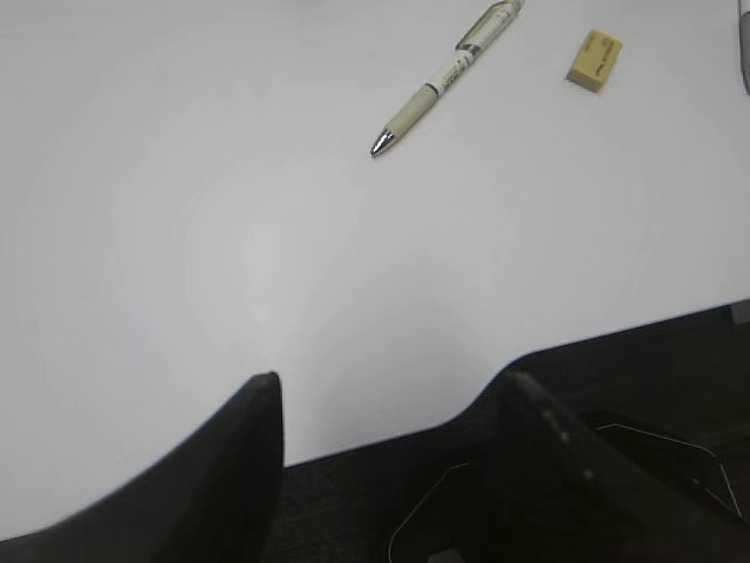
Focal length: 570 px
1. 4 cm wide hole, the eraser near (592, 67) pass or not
Yes
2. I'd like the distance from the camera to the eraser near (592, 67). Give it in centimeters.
34.5 cm
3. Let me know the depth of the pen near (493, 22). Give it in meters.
0.355 m
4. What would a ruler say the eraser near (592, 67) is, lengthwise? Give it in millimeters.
34 mm
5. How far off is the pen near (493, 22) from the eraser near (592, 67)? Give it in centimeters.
6.5 cm
